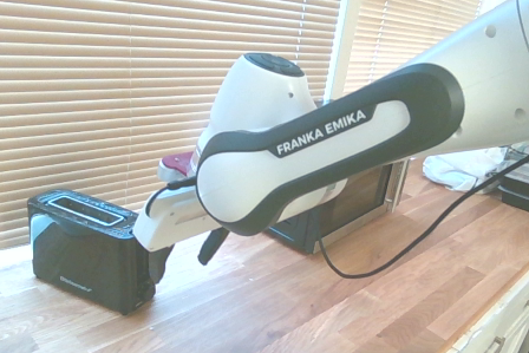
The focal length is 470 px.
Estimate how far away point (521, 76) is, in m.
0.33
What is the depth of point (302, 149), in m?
0.38
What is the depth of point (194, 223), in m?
0.59
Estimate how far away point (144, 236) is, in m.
0.55
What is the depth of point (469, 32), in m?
0.35
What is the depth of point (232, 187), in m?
0.41
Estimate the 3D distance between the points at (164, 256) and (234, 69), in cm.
26.1
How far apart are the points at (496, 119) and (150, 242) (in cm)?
39.5
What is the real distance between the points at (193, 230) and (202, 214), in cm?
2.6
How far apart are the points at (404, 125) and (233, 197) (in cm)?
16.1
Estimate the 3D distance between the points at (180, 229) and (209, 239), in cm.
12.7
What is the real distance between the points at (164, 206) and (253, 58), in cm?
19.1
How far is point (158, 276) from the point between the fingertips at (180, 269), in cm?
5.4
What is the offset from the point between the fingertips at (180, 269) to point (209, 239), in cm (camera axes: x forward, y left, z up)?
0.8, -4.2, 4.5
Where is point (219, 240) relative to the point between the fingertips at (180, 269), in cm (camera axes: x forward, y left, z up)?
-0.3, -5.8, 4.4
